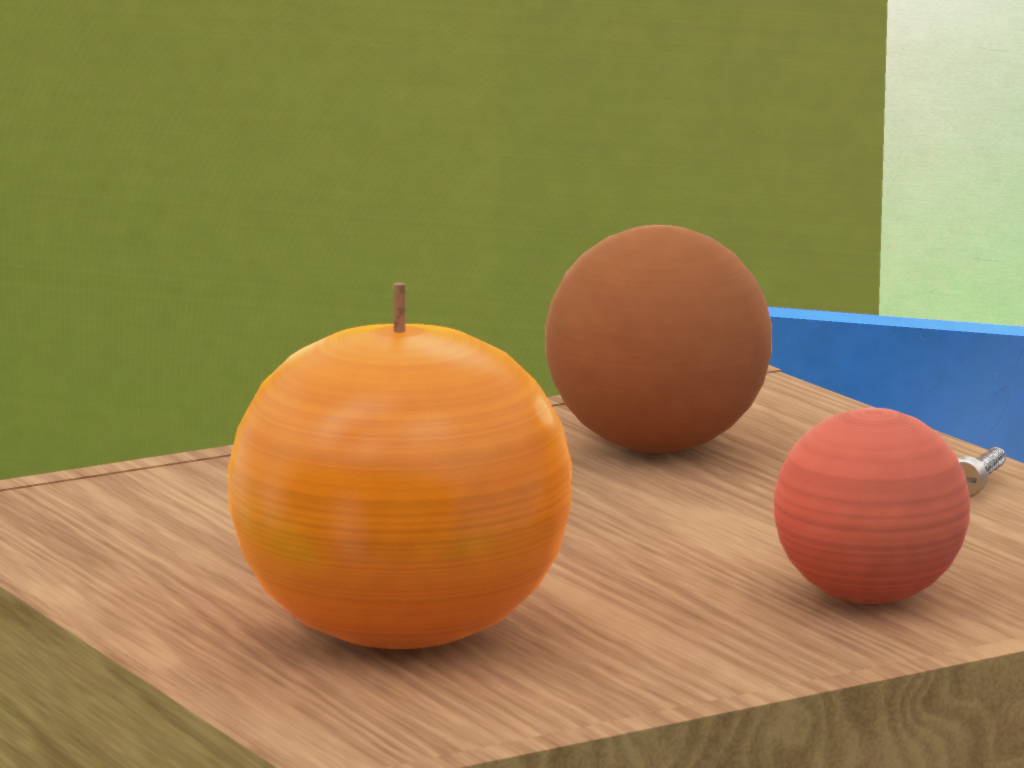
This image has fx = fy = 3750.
Is the bolt at 981,468 at less than 1 ft from the camera? -> no
What is the depth value of the ball at 871,506? -> about 2.6 ft
Is the spot at 785,320 nearer to the camera than the spot at 259,6, or the other way round? -> the spot at 785,320
The spot at 176,113 and the ball at 871,506: distance? -> about 13.6 ft
Now find how far the bolt at 981,468 is from the spot at 324,135. -> about 13.0 ft
Measured from the camera, is the spot at 254,675 farther than the spot at 324,135? -> no
Tell me the distance between the spot at 92,453 and the spot at 785,320. -> about 10.5 ft
